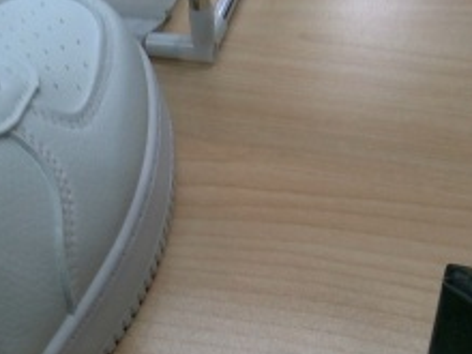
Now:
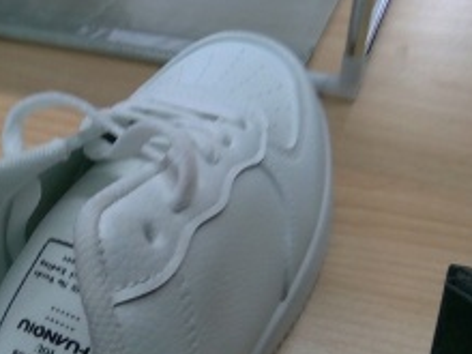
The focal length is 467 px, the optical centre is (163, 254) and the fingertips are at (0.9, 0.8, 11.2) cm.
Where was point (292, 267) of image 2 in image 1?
[74, 269]
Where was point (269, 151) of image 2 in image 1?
[30, 117]
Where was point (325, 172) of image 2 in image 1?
[145, 143]
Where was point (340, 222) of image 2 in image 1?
[185, 204]
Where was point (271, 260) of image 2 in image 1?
[30, 263]
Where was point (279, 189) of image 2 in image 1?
[46, 166]
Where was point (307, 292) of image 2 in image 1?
[136, 295]
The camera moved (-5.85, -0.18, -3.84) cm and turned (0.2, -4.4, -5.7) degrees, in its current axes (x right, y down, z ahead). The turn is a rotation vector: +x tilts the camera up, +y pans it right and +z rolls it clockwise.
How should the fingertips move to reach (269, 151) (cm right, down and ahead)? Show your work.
Same point in image 1: (30, 117)
Lens distortion: small
Corrected for the turn = (30, 117) rotated by (-0.2, 4.4, 5.7) degrees = (82, 111)
Disparity in x = 82 - 269 = -187 px
Pixels from centre = 82 - 163 = -81 px
Depth = (focal length × move right - pixels from centre × move ahead) / disparity = (467 × (-5.85) - (-81) × (-3.84)) / (-187) = (-2731.95 - 311.04) / (-187) = -3042.99 / (-187) = 16.3 cm
Right of the camera = (x - centre x) × depth / focal length = (269 - 163) × 16.3 / 467 = 3.7 cm
Down from the camera = (y - centre y) × depth / focal length = (151 - 254) × 16.3 / 467 = -3.6 cm
From the fingertips = (right, down, depth) - fingertips = (3.7, -3.6, 16.3) - (0.9, 0.8, 11.2) = (2.8, -4.4, 5.1) cm
Would the fingertips close on that exact spot? no
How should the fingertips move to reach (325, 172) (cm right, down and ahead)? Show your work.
Same point in image 1: (145, 143)
Lens distortion: small
Corrected for the turn = (145, 143) rotated by (-0.2, 4.4, 5.7) degrees = (192, 145)
Disparity in x = 192 - 325 = -133 px
Pixels from centre = 192 - 163 = 29 px
Depth = (focal length × move right - pixels from centre × move ahead) / disparity = (467 × (-5.85) - 29 × (-3.84)) / (-133) = (-2731.95 - (-111.36)) / (-133) = -2620.59 / (-133) = 19.7 cm
Right of the camera = (x - centre x) × depth / focal length = (325 - 163) × 19.7 / 467 = 6.8 cm
Down from the camera = (y - centre y) × depth / focal length = (172 - 254) × 19.7 / 467 = -3.5 cm
From the fingertips = (right, down, depth) - fingertips = (6.8, -3.5, 19.7) - (0.9, 0.8, 11.2) = (5.9, -4.3, 8.5) cm
Would the fingertips close on that exact spot? no
